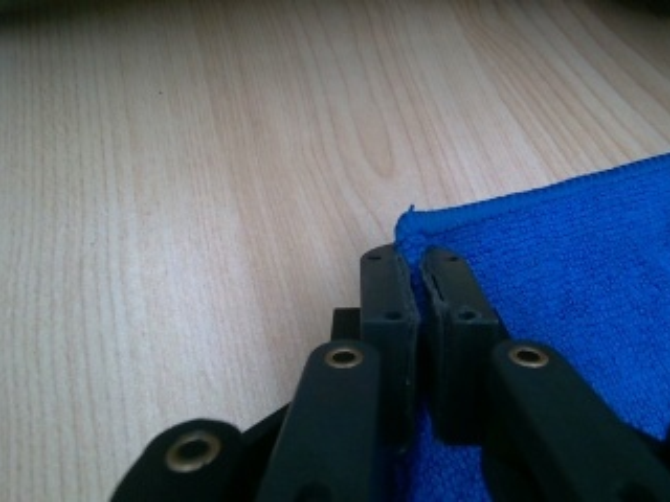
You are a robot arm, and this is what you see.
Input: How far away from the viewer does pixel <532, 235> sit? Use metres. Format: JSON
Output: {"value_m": 0.109}
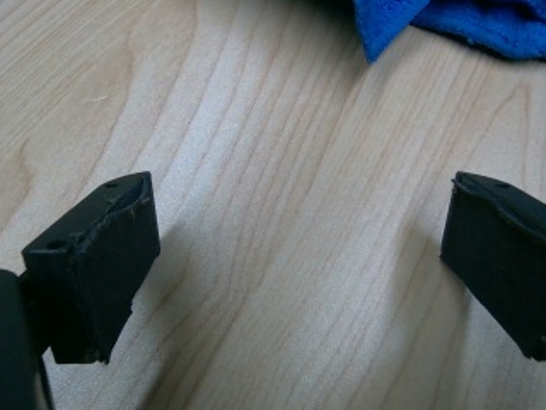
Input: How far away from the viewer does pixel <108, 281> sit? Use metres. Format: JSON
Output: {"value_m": 0.069}
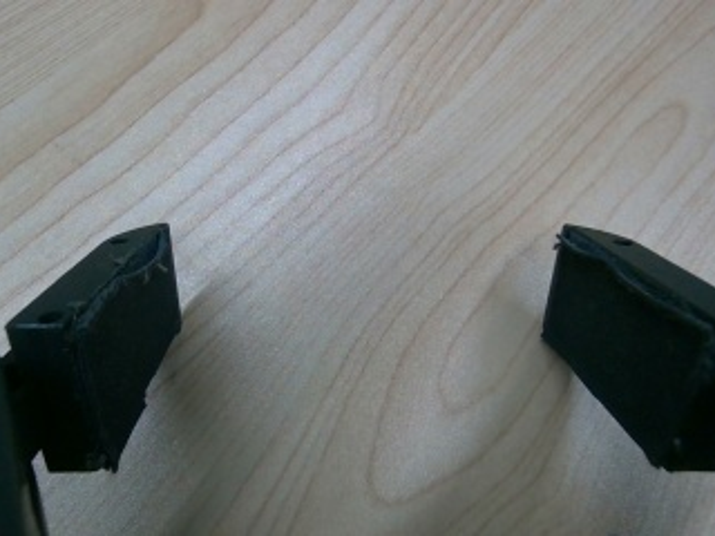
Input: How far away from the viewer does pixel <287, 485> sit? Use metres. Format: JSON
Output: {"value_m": 0.087}
